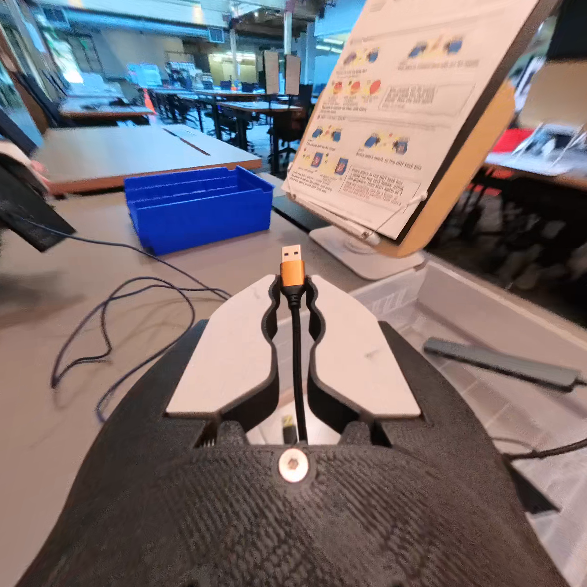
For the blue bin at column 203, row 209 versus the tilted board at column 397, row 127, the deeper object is the blue bin.
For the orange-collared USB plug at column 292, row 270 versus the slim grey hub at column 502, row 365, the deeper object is the slim grey hub.
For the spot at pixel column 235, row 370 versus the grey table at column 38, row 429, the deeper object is the grey table at column 38, row 429.
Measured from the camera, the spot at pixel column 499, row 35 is 11.4 inches away.
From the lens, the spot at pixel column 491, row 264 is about 70.1 inches away.
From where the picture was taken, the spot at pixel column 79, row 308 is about 15.1 inches away.
